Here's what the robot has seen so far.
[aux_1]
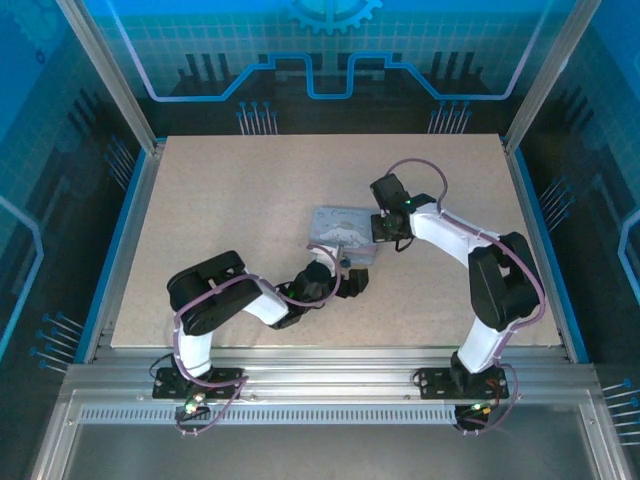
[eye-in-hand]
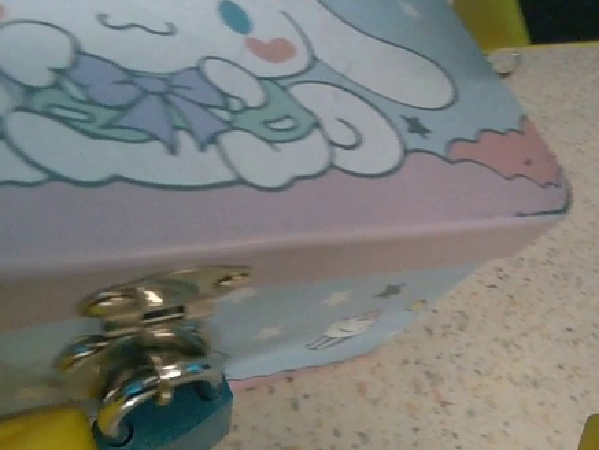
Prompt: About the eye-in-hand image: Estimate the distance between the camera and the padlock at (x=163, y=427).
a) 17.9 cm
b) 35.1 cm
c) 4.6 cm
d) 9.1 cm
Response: d) 9.1 cm

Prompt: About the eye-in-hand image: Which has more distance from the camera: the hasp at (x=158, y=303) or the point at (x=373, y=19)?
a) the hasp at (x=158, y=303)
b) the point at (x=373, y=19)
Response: b) the point at (x=373, y=19)

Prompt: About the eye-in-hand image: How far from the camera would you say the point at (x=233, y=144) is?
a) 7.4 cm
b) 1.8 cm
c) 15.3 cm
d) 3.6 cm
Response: a) 7.4 cm

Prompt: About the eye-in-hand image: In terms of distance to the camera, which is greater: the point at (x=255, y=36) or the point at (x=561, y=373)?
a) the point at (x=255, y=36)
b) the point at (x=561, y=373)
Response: b) the point at (x=561, y=373)

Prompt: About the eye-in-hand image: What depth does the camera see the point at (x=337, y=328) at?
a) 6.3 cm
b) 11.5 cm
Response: b) 11.5 cm

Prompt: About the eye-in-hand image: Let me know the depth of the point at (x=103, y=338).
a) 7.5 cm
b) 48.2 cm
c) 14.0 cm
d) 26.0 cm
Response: a) 7.5 cm

